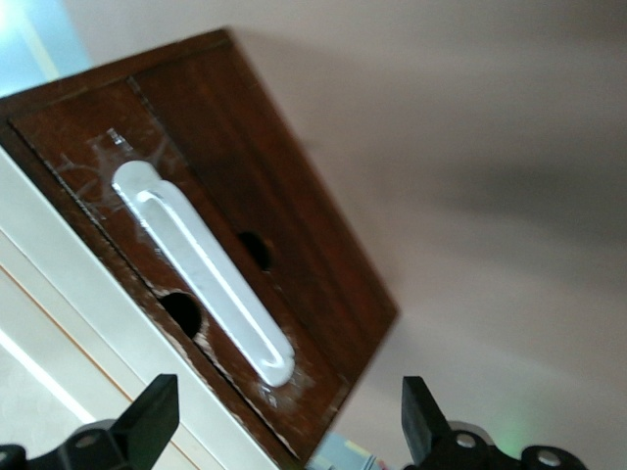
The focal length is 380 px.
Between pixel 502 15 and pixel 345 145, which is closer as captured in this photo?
pixel 502 15

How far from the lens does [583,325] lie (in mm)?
329

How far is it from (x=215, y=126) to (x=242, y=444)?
25.4cm

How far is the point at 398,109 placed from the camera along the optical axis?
0.303 meters

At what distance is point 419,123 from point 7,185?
27.9 centimetres

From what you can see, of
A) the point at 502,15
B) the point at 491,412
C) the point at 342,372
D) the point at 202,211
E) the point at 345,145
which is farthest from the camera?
the point at 491,412

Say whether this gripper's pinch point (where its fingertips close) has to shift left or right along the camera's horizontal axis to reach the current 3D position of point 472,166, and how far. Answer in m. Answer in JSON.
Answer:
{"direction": "right", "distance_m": 0.135}

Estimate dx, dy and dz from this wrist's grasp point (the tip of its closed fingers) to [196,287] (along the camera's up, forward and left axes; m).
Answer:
(0.018, 0.114, 0.076)

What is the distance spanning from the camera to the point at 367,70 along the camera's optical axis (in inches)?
11.69

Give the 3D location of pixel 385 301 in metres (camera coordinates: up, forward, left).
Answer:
(-0.072, 0.450, -0.082)

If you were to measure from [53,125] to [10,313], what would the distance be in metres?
0.118

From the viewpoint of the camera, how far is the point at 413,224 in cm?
36.8

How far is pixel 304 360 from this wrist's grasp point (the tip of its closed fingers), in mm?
195

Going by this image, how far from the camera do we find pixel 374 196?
1.227ft

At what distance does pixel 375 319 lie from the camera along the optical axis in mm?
432

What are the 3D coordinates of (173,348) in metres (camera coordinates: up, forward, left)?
(-0.076, 0.267, 0.100)

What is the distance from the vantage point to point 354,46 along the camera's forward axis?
11.44 inches

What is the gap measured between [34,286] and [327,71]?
0.862 ft

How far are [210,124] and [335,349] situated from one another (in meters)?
0.241

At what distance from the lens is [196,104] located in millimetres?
307

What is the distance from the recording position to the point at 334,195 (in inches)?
15.93

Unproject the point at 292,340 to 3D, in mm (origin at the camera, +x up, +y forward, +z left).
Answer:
(-91, 344, 22)

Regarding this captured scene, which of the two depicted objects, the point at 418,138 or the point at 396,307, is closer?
the point at 418,138

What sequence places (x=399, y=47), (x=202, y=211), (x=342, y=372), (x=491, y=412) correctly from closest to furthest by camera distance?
1. (x=399, y=47)
2. (x=202, y=211)
3. (x=342, y=372)
4. (x=491, y=412)

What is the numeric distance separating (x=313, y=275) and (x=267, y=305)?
0.064 metres

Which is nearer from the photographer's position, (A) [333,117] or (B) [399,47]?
(B) [399,47]

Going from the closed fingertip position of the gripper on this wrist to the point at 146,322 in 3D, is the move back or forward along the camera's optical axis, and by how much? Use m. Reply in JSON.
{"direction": "forward", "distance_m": 0.094}
